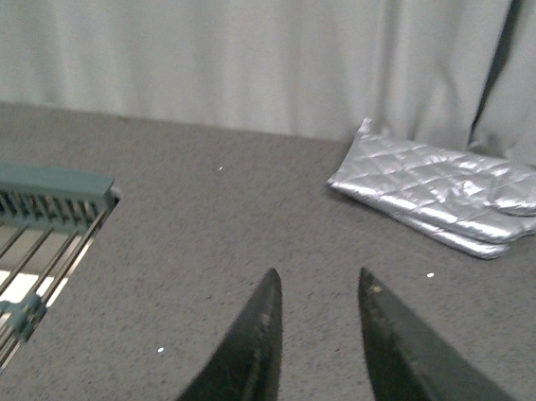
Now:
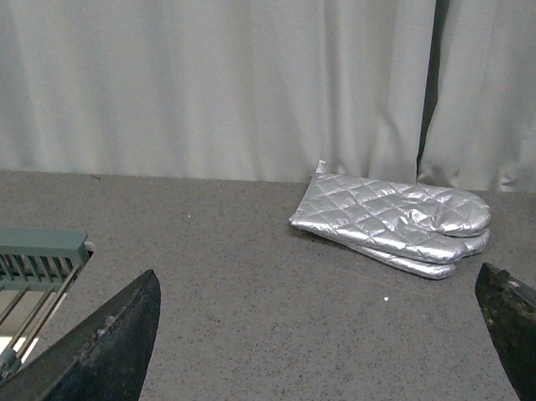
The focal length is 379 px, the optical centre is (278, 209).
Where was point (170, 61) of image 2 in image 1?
out of view
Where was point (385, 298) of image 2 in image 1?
[429, 274]
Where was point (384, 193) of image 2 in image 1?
[434, 160]
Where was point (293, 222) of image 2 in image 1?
[333, 184]
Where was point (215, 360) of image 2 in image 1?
hidden
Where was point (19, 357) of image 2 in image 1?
[44, 303]
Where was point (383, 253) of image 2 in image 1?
[429, 226]
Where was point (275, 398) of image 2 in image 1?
[310, 371]
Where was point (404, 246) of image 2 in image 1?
[455, 220]
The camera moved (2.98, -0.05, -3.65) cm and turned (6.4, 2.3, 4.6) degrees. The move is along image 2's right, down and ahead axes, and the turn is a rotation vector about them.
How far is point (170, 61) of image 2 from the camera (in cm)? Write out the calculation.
Same point in image 1: out of view, so can't triangulate
Depth by eye ~ 55.6 cm
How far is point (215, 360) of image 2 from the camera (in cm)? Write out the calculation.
Same point in image 1: hidden, so can't triangulate
Depth by eye ~ 36.7 cm
